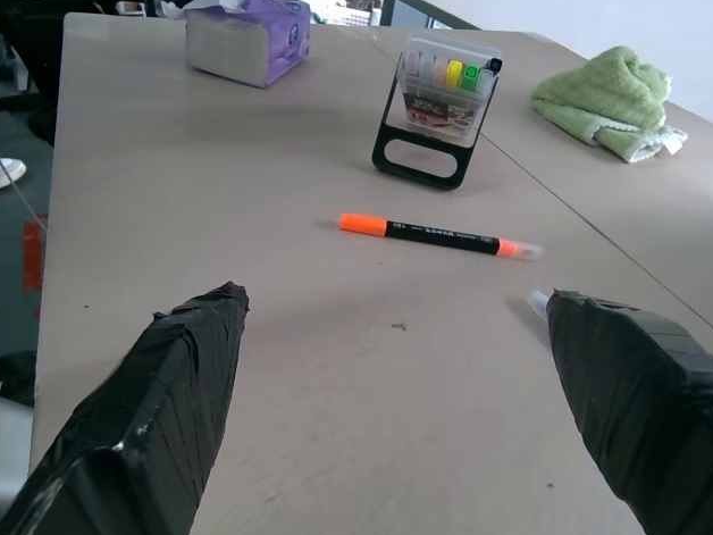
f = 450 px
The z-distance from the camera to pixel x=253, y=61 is 44 cm.
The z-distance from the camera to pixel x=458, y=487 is 18 cm.
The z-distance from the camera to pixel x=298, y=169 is 35 cm.
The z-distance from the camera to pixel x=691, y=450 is 6 cm.
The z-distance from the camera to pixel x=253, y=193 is 32 cm.
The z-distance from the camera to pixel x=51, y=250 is 25 cm.
